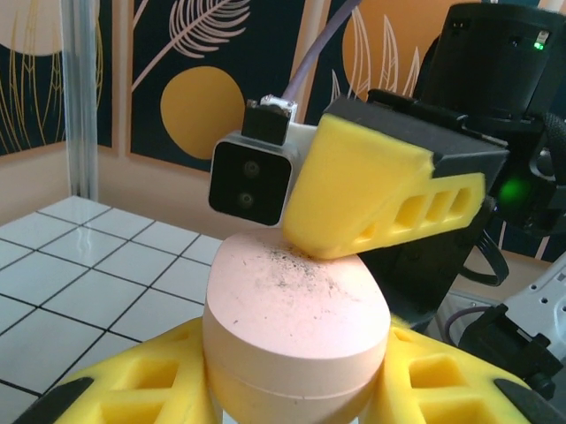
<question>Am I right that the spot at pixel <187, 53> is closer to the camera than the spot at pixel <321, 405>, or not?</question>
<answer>No</answer>
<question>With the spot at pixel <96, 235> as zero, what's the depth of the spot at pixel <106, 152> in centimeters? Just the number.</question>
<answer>12.7</answer>
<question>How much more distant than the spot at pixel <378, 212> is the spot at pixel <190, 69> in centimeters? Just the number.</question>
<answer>57.9</answer>
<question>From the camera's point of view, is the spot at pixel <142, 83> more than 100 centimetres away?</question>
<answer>No</answer>
